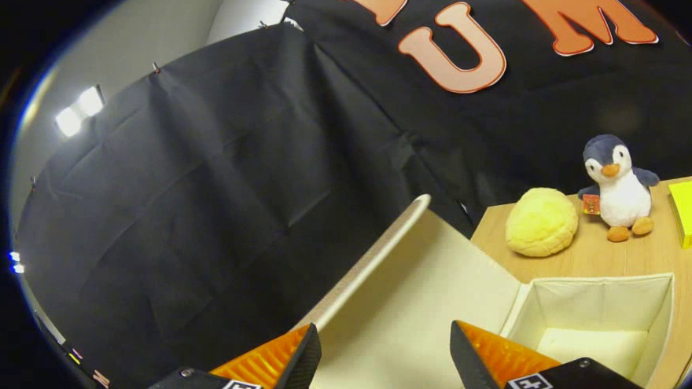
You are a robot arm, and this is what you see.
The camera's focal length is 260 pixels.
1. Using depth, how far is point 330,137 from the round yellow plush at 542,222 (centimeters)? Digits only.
73.1
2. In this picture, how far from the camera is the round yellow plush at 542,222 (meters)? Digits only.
0.378
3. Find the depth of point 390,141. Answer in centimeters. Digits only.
95.8
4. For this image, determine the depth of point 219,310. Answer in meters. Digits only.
0.637
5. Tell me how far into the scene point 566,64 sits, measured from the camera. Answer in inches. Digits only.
14.5
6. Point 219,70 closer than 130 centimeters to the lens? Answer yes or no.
Yes.
